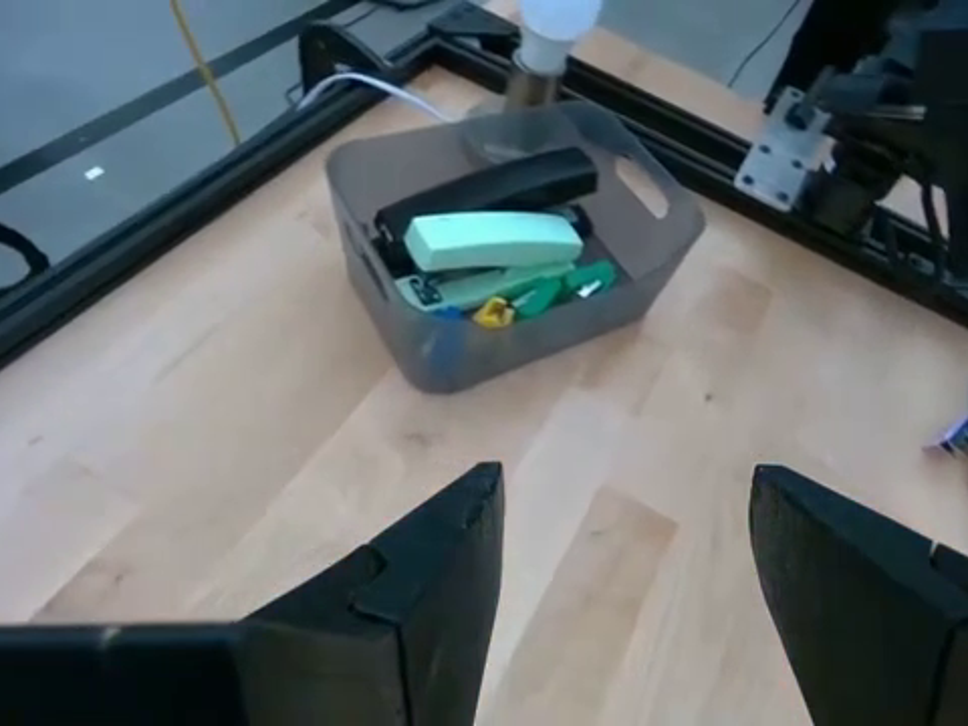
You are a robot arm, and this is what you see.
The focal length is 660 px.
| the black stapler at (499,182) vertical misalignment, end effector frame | Up: 26 millimeters. |
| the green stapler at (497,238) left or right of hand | Left. |
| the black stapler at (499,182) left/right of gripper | Left. |
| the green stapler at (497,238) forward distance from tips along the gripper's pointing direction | 290 millimeters. |
